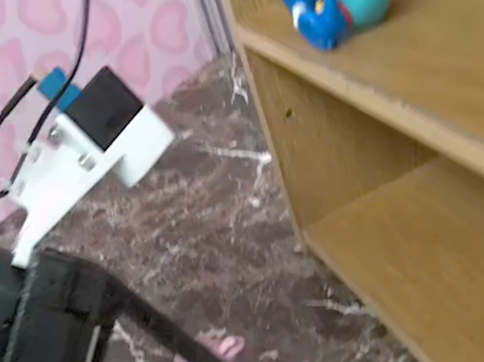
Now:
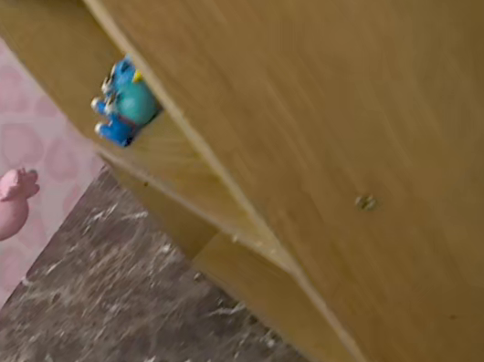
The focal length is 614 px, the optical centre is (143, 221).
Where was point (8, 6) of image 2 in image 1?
out of view
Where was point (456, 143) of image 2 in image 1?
out of view
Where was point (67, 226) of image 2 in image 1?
hidden
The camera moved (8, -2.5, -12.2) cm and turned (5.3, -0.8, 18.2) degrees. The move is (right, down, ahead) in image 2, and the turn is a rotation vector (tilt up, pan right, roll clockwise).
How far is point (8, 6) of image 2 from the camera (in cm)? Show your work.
In image 1: out of view, so can't triangulate
Estimated depth ≈ 46.3 cm
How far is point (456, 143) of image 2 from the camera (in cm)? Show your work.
In image 1: out of view, so can't triangulate
Estimated depth ≈ 23.3 cm
